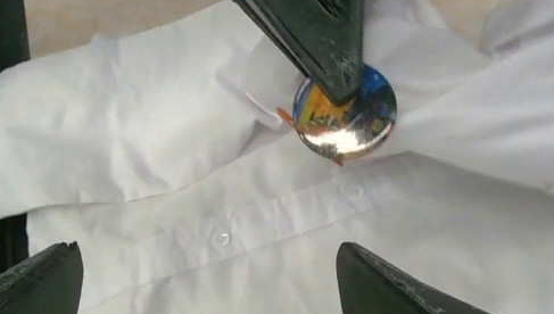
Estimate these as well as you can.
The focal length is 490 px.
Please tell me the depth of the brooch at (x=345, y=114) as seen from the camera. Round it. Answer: 22 centimeters.
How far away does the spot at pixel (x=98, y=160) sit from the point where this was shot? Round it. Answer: 36 centimeters.
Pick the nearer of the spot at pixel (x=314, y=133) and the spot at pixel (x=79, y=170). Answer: The spot at pixel (x=314, y=133).
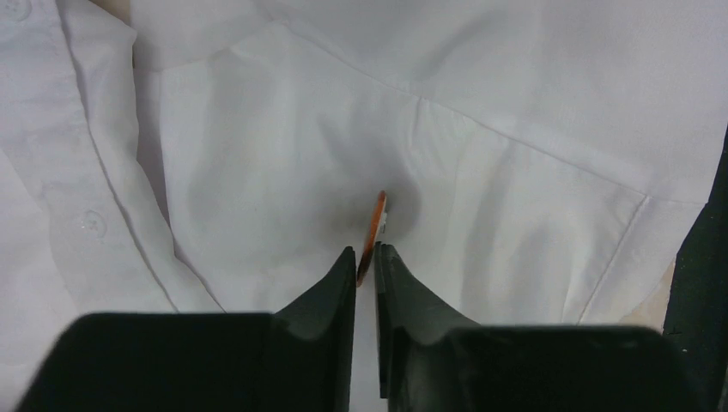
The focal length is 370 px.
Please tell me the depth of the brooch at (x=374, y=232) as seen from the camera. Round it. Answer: 16 centimeters.
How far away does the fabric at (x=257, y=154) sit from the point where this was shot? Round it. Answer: 17 centimeters.
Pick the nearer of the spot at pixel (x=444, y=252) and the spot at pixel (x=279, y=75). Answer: The spot at pixel (x=279, y=75).
